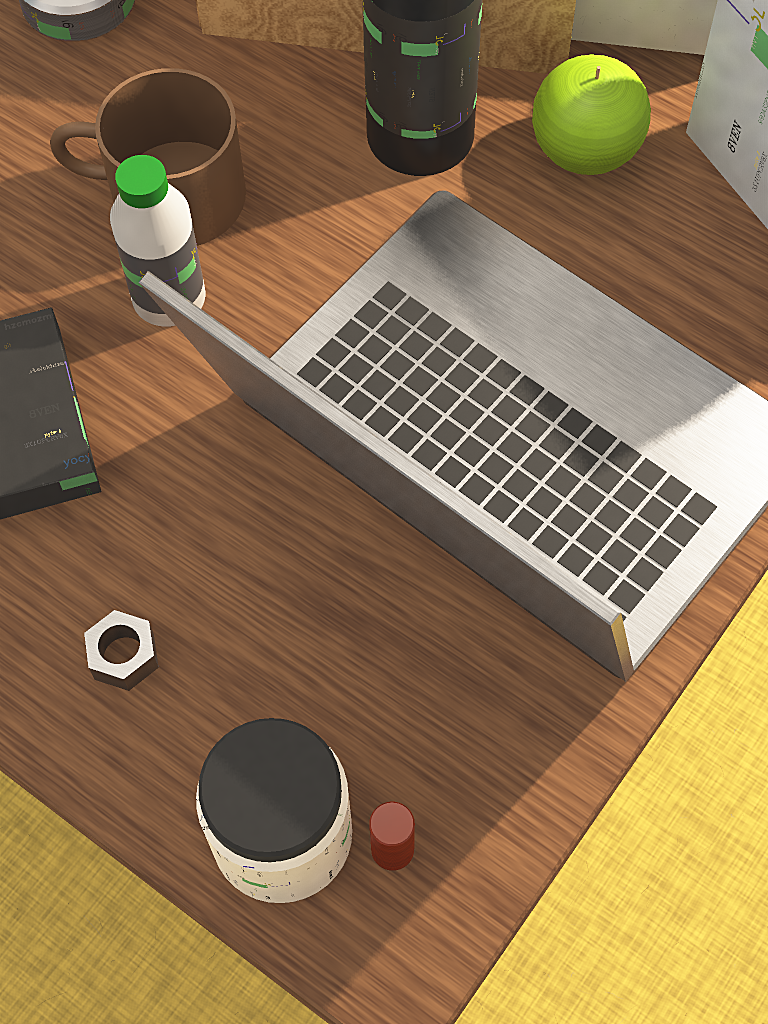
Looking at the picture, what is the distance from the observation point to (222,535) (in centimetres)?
99.7

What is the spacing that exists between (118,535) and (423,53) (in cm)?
35.7

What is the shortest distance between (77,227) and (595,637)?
1.594 feet

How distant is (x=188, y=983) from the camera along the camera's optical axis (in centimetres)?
153.6

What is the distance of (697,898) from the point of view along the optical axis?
156.6 cm

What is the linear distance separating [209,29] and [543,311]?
34.1 centimetres

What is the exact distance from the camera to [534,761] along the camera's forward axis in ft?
3.05

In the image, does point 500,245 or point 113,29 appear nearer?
point 500,245

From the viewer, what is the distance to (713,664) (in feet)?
5.49

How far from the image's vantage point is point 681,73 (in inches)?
45.48

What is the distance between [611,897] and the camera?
1.57 m

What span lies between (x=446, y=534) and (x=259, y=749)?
16.5 cm

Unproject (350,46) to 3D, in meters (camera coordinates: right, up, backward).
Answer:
(-0.024, 0.337, -1.164)

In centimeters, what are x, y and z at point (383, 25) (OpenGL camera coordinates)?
(0.0, 30.2, -99.8)

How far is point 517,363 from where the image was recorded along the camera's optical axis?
1.03m

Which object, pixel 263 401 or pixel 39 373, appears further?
pixel 39 373

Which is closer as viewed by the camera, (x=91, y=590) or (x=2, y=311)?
(x=91, y=590)
